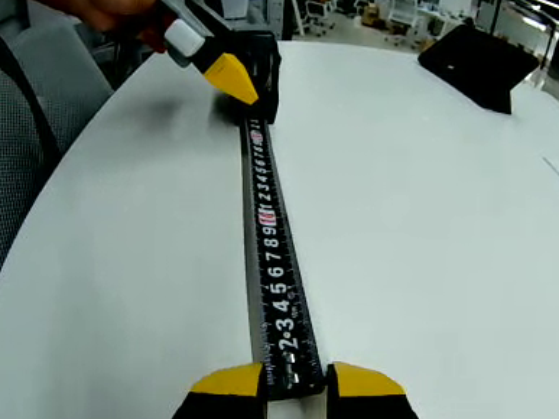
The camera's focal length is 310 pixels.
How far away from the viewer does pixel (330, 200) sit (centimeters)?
21.2 cm

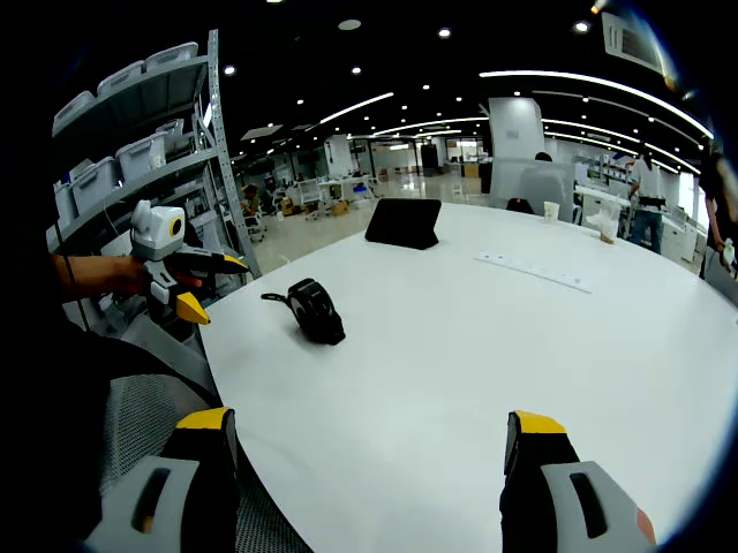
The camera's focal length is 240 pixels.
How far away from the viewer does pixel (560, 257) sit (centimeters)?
49.1 cm

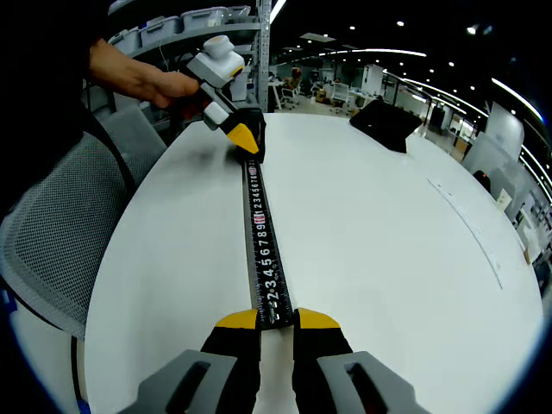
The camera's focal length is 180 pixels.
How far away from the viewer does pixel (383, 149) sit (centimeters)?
39.2 cm

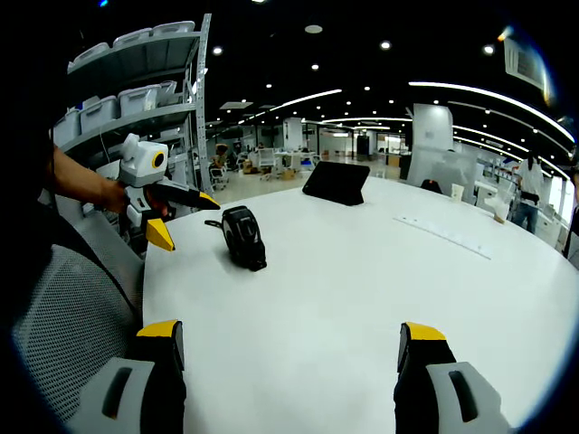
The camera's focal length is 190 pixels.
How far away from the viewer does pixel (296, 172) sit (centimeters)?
481.9 cm

